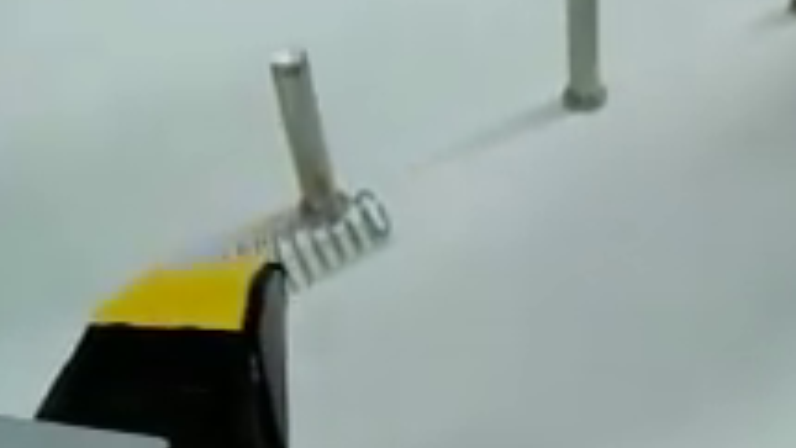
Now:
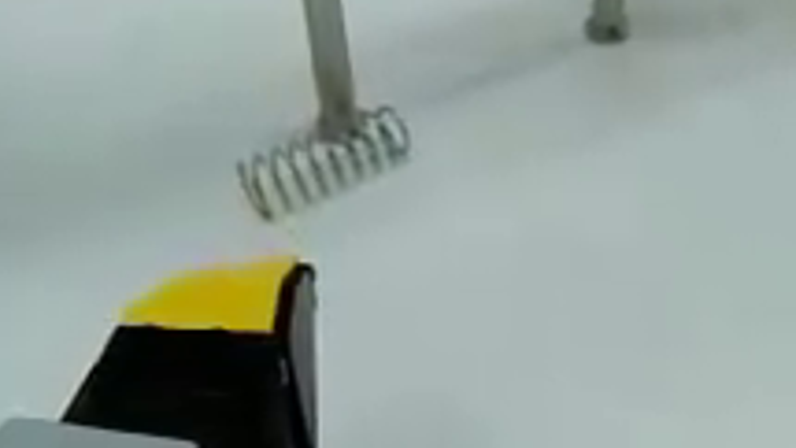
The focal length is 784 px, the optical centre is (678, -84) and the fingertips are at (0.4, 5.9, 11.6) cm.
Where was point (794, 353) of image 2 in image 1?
[783, 412]
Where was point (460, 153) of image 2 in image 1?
[443, 230]
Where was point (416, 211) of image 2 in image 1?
[399, 293]
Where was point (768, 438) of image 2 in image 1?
out of view
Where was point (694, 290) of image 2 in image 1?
[677, 359]
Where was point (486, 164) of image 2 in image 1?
[471, 238]
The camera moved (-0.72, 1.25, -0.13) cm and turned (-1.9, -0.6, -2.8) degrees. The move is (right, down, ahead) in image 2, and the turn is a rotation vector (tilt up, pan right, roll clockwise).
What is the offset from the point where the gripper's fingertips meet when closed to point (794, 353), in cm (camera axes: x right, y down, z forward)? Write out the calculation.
Match in image 1: (783, 412)
Lens distortion: too large to triangulate
Estimated depth ≈ 16.2 cm
Right of the camera ≈ 2.7 cm
Down from the camera ≈ 10.2 cm
Offset = (right, down, depth) - fingertips = (2.7, 10.2, 16.2) - (0.4, 5.9, 11.6) = (2.3, 4.3, 4.6) cm
Between the fingers? no
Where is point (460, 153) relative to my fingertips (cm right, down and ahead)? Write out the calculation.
Match in image 1: (443, 230)
Lens distortion: too large to triangulate
Estimated depth ≈ 22.3 cm
Right of the camera ≈ -6.6 cm
Down from the camera ≈ 7.1 cm
Offset = (right, down, depth) - fingertips = (-6.6, 7.1, 22.3) - (0.4, 5.9, 11.6) = (-7.0, 1.2, 10.7) cm
Between the fingers? no
